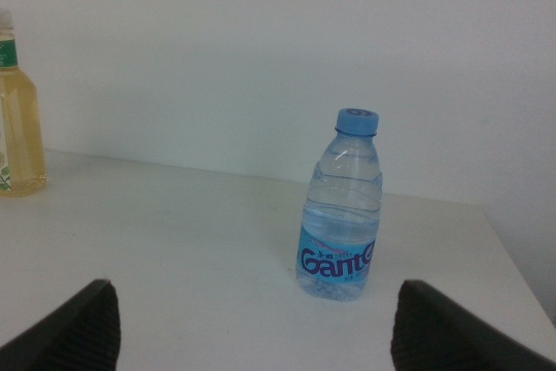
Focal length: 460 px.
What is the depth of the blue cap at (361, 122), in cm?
34.2
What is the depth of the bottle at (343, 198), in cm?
39.7
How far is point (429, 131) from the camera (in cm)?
59.7
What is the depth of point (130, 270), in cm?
43.6
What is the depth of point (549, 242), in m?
0.625
